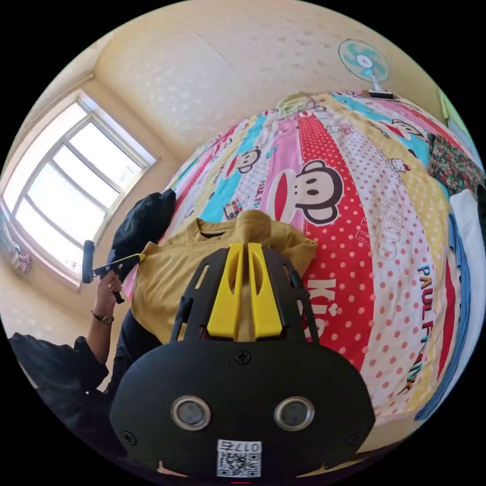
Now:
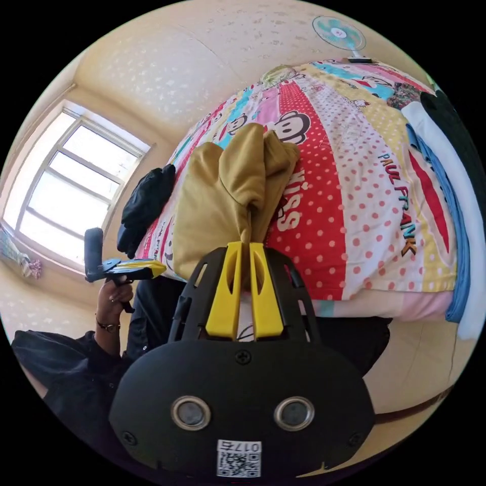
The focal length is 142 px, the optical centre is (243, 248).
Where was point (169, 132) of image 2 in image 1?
[177, 147]
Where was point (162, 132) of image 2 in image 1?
[170, 146]
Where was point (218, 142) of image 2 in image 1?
[226, 177]
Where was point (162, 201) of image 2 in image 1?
[158, 233]
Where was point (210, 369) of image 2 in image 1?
on the gripper
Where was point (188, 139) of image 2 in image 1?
[194, 160]
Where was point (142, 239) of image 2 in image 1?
[132, 268]
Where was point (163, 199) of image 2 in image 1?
[159, 231]
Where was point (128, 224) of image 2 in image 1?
[118, 251]
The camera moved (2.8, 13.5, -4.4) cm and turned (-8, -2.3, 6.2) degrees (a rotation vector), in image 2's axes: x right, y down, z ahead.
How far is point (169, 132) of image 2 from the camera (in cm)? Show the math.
Same point in image 1: (177, 147)
Lens distortion: too large to triangulate
Depth by eye ≈ 138.4 cm
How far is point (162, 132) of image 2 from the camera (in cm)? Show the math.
Same point in image 1: (170, 146)
Lens distortion: too large to triangulate
Depth by eye ≈ 136.8 cm
